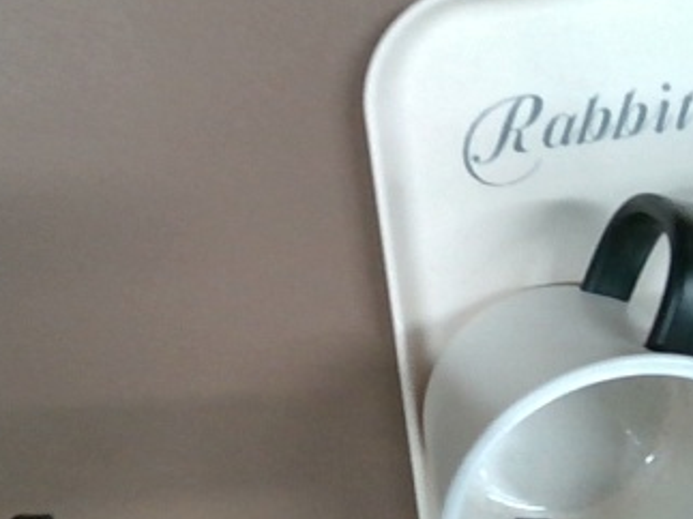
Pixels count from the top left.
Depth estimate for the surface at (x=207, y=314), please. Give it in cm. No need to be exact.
28cm
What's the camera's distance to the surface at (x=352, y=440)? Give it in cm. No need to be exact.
29cm
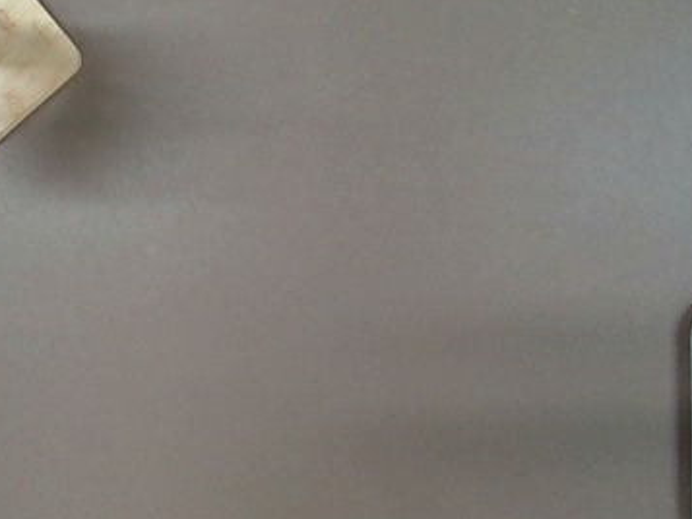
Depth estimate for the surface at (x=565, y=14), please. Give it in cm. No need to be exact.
61cm
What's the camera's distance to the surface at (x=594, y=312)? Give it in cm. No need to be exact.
62cm
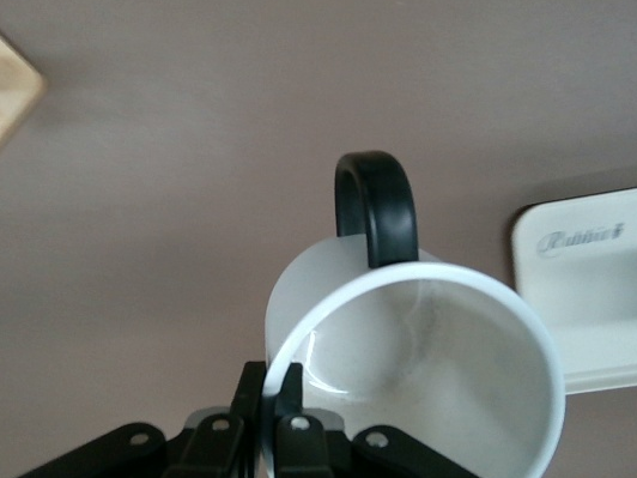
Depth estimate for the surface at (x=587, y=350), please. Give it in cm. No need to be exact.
53cm
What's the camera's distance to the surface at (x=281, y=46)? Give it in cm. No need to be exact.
47cm
